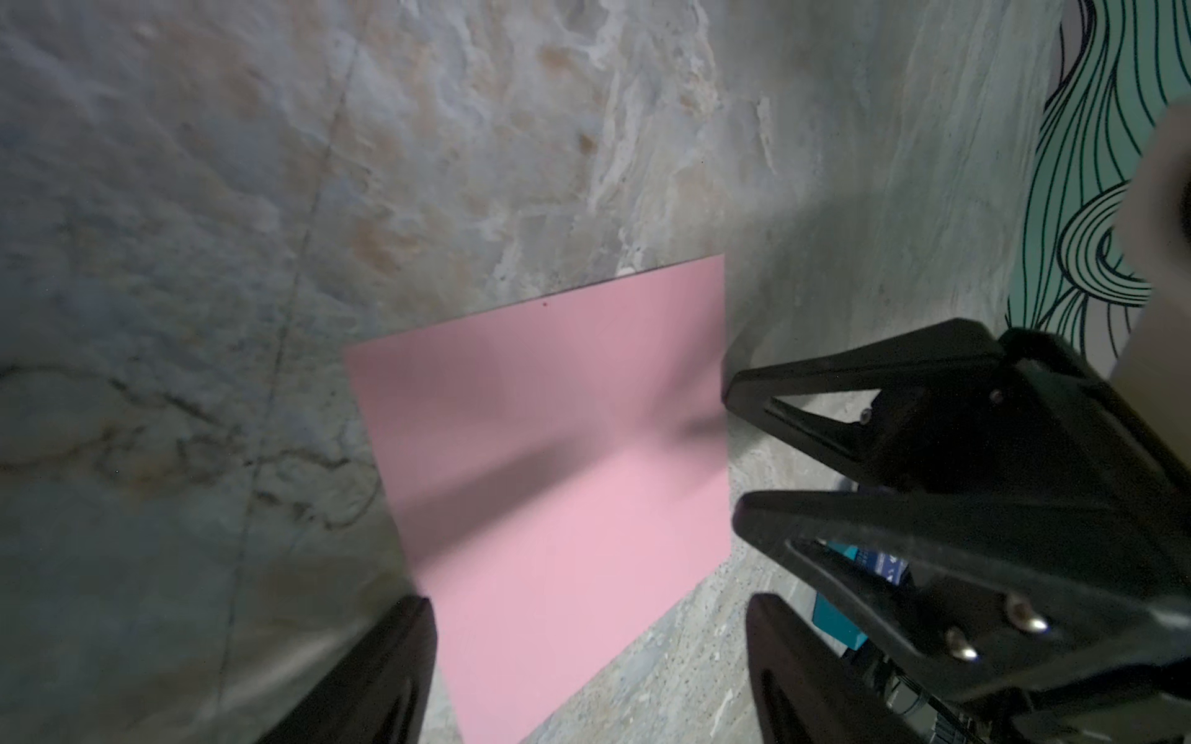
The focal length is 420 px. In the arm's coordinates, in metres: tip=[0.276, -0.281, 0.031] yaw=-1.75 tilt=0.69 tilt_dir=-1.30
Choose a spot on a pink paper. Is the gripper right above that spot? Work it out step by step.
Pink paper: at (554, 463)
Spot straight below the gripper: (531, 557)
Error right in the picture ≈ 0.008 m
Error up in the picture ≈ 0.024 m
Picture right, in the arm's axes = (cos(yaw), sin(yaw)) = (cos(-1.75), sin(-1.75)) = (-0.178, -0.984)
Picture up, in the arm's axes = (-sin(yaw), cos(yaw)) = (0.984, -0.178)
Move = error right * picture right + error up * picture up = 0.008 * (-0.178, -0.984) + 0.024 * (0.984, -0.178) = (0.022, -0.012) m
Goal = tip + move = (0.276, -0.281) + (0.022, -0.012) = (0.298, -0.293) m
Length of the move = sqrt(0.022^2 + (-0.012)^2) = 0.025 m
Lined up (within 0.02 m)? 0.025 >= 0.02, so no
